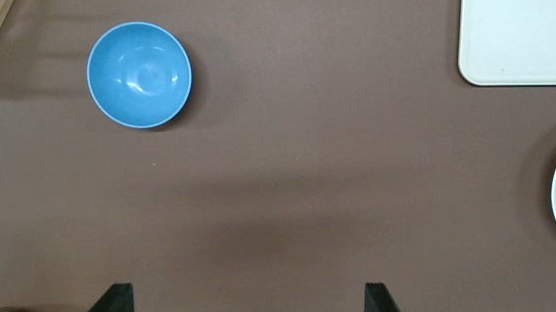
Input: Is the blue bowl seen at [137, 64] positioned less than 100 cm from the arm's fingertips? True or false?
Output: true
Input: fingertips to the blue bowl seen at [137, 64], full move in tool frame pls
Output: left 17.6 cm, up 13.8 cm, forward 37.7 cm
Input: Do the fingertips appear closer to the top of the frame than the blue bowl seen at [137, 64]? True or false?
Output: false
